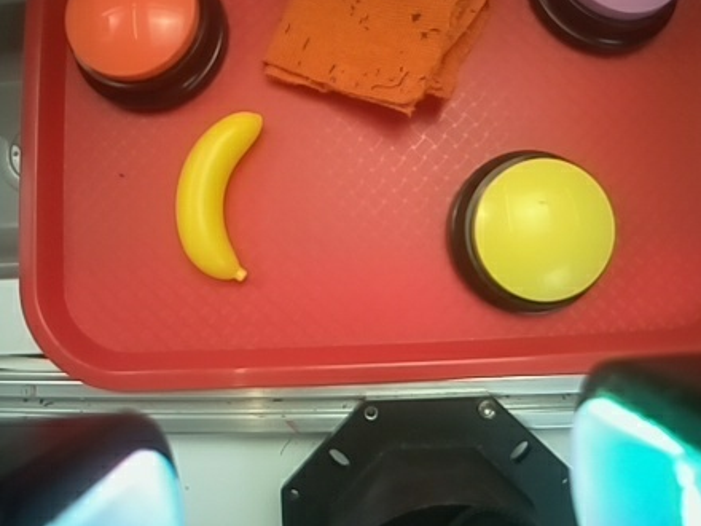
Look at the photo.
the red tray at <376, 329> z distance from camera - 0.287 m
pixel of the yellow toy banana - <212, 196>
